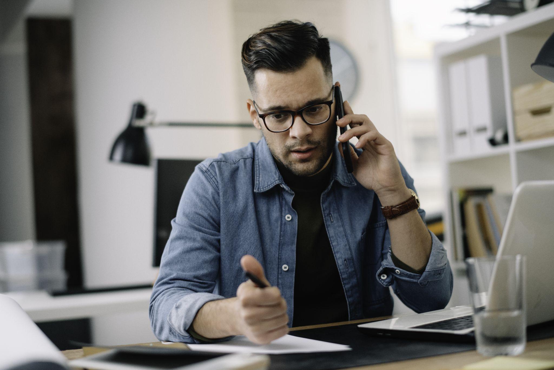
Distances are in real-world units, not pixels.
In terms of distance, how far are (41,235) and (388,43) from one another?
10.0ft

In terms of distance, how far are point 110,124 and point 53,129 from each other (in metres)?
0.82

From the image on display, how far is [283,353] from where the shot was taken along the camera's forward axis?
2.56 ft

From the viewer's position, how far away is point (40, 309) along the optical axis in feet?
6.23

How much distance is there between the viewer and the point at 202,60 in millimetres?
3715

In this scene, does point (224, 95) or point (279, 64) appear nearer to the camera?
point (279, 64)

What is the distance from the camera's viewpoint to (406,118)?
4.12 m

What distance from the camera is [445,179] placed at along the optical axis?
93.2 inches

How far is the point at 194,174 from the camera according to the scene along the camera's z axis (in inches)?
51.8

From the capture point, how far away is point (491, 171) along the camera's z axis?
2.42 m

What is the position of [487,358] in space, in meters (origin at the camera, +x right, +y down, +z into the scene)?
(0.29, 0.24, 0.71)

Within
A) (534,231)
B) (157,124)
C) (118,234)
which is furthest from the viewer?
(118,234)

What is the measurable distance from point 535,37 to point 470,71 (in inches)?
10.9

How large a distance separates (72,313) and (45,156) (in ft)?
8.20

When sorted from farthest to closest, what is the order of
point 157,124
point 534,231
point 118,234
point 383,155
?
point 118,234, point 157,124, point 383,155, point 534,231

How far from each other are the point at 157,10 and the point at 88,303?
2.36 meters

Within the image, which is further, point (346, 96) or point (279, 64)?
point (346, 96)

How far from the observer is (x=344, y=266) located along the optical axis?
4.23 ft

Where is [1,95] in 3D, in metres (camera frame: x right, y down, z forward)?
(-2.45, -0.79, 4.66)

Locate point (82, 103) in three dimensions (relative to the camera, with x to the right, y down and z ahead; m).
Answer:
(-1.33, -0.55, 3.58)

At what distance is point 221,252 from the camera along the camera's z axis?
1235mm

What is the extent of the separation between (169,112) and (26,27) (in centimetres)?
145

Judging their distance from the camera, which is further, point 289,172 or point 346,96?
point 346,96
